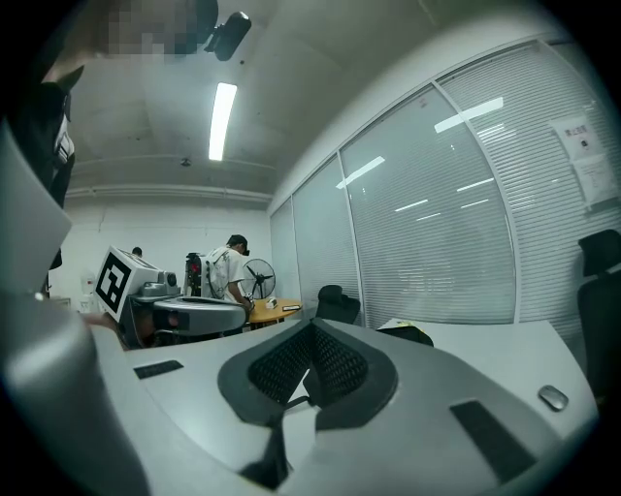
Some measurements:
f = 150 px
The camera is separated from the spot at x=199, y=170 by 2325 millimetres.
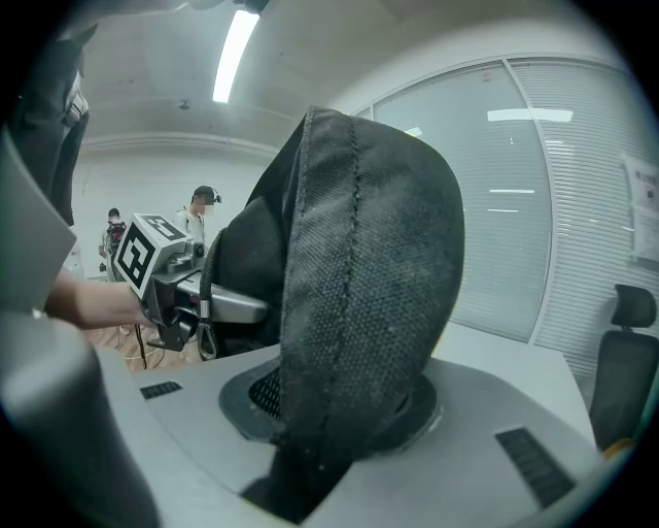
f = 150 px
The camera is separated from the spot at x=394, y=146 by 61 millimetres.
